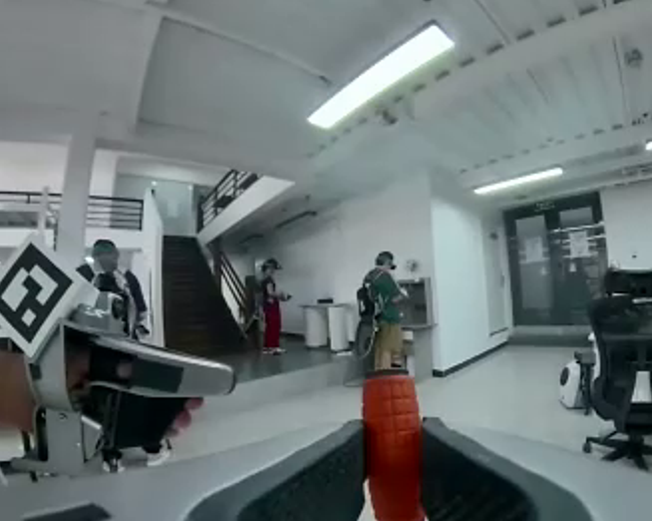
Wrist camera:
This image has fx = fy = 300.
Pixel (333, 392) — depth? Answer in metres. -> Around 3.3 m.
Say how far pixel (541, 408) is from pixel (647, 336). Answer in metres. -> Close to 1.6 m.
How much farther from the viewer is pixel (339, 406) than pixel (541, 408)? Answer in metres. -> Pixel (339, 406) is 0.9 m farther back.
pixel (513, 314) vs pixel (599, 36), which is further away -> pixel (513, 314)
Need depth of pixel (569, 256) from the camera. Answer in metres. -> Around 4.1 m.
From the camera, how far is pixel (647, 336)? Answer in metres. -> 0.9 m from the camera.
